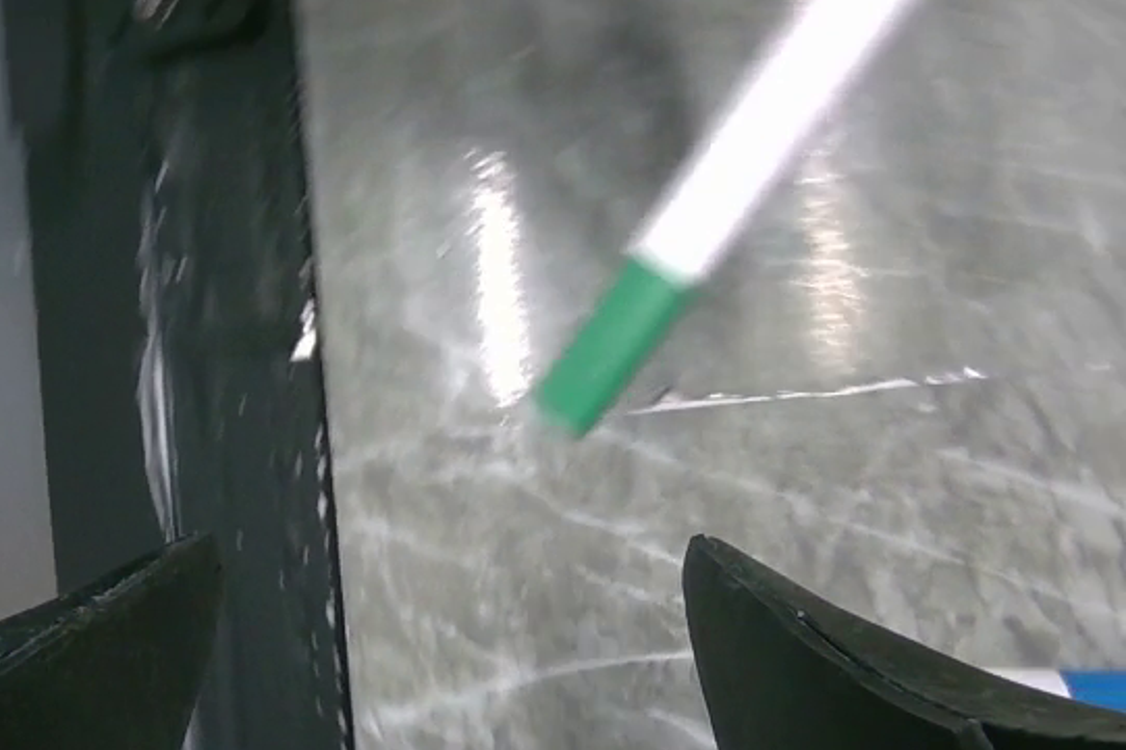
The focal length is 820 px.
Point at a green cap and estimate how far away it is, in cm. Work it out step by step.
Pixel: (611, 343)
Opposite edges: (583, 326), (638, 367)
Size in pixels = √((638 − 583)² + (367 − 326)²) = 69 px
Actual size ≈ 1.1 cm
Depth = focal length × actual size ÷ size in pixels = 820 × 1.1 ÷ 69 = 13.1 cm
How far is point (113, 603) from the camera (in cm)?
10.9
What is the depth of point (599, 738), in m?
0.267
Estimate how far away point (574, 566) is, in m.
0.269
